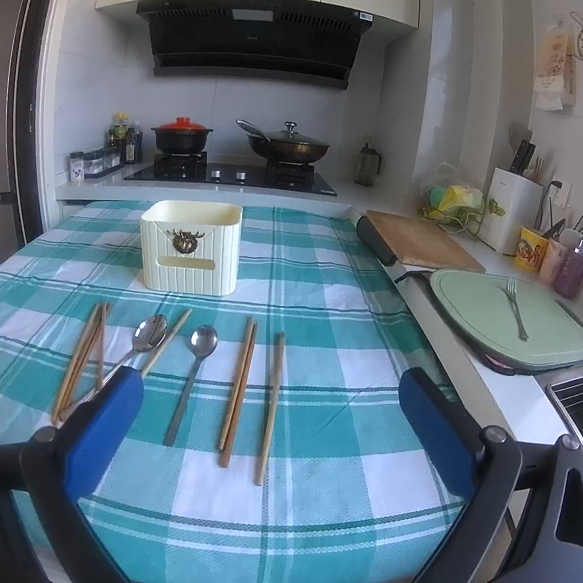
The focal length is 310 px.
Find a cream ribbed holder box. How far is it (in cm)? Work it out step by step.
Position in the image: (192, 242)
Edges: (141, 243), (239, 251)
Apparent size = √((239 - 141)² + (251 - 243)²) = 98 px
Real size ≈ 15.9 cm
Depth = focal length · real size / apparent size = 310 · 15.9 / 98 = 50.3 cm
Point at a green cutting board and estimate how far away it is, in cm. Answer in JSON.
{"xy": [475, 301], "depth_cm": 43.2}
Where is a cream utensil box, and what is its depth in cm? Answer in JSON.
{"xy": [514, 199], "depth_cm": 66.8}
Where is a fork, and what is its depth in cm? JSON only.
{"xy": [508, 289], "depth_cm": 47.5}
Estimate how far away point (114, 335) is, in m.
0.390
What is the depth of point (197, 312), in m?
0.463
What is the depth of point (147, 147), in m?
1.366
